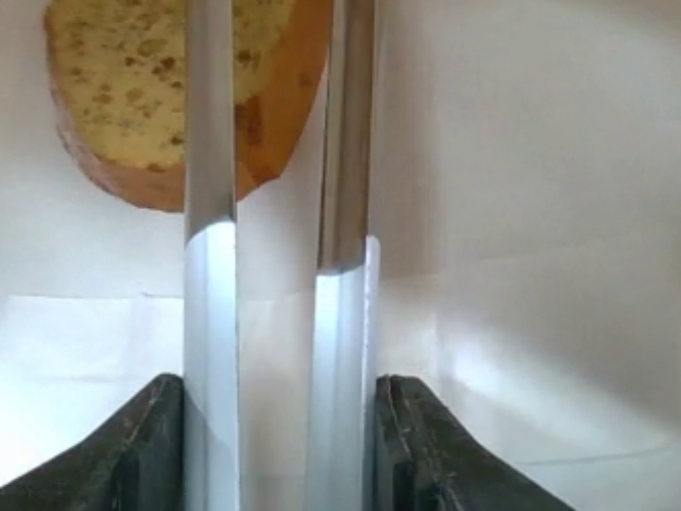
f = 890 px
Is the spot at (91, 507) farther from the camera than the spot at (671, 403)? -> no
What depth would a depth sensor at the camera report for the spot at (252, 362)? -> about 0.196 m
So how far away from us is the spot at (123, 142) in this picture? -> about 0.190 m
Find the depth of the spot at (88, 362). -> about 0.207 m
